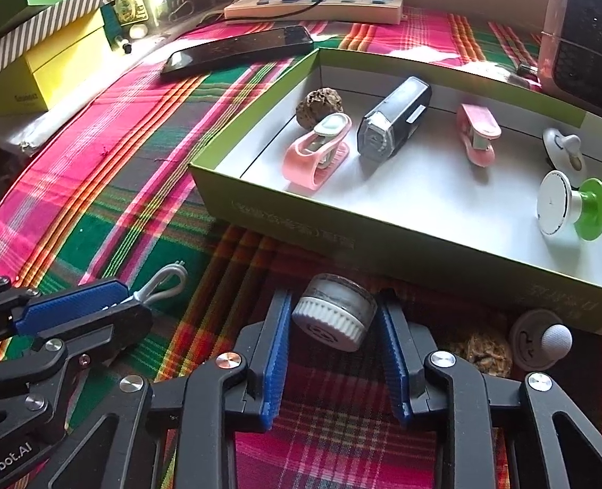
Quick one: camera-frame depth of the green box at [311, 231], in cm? The green box at [311, 231] appears at a camera distance of 13.1 centimeters.
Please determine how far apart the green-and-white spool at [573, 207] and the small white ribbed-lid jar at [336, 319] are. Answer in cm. A straight line from the green-and-white spool at [573, 207] to the small white ribbed-lid jar at [336, 319] would be 12.1 centimeters long.
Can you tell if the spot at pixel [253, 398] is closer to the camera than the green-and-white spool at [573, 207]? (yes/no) Yes
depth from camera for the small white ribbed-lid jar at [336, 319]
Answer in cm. The small white ribbed-lid jar at [336, 319] lies at roughly 10.2 centimeters from the camera.
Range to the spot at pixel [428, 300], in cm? The estimated depth of the spot at pixel [428, 300] from the camera is 12.7 centimeters.
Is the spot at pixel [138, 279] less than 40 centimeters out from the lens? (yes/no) Yes
